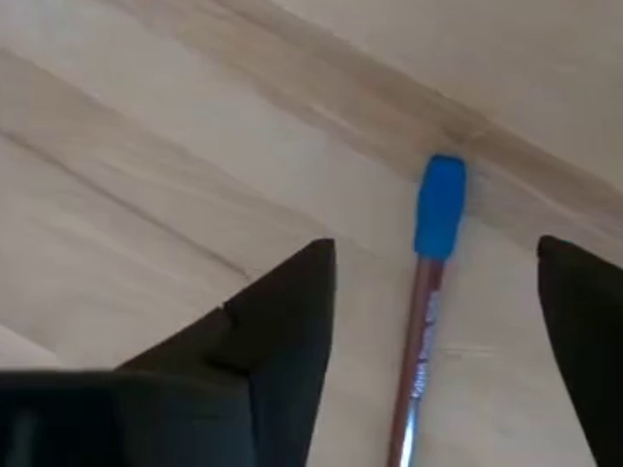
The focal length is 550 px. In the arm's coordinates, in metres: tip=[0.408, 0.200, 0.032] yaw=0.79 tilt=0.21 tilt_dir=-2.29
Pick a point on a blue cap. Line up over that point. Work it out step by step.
Blue cap: pixel (442, 203)
Where the gripper would land: (449, 205)
Gap right in the image ≈ -0.001 m
Gap up in the image ≈ 0.000 m
Image right, in the arm's axes = (cos(yaw), sin(yaw)) = (cos(0.79), sin(0.79)) = (0.704, 0.710)
Image up, in the arm's axes = (-sin(yaw), cos(yaw)) = (-0.710, 0.704)
Move = gap right · image right + gap up · image up = -0.001 · (0.704, 0.710) + 0.000 · (-0.710, 0.704) = (-0.001, -0.001) m
Goal = tip + move = (0.408, 0.200) + (-0.001, -0.001) = (0.407, 0.199) m
Distance to move = √((-0.001)² + (-0.001)²) = 0.001 m
Lined up already (within 0.02 m)? 0.001 < 0.02, so yes
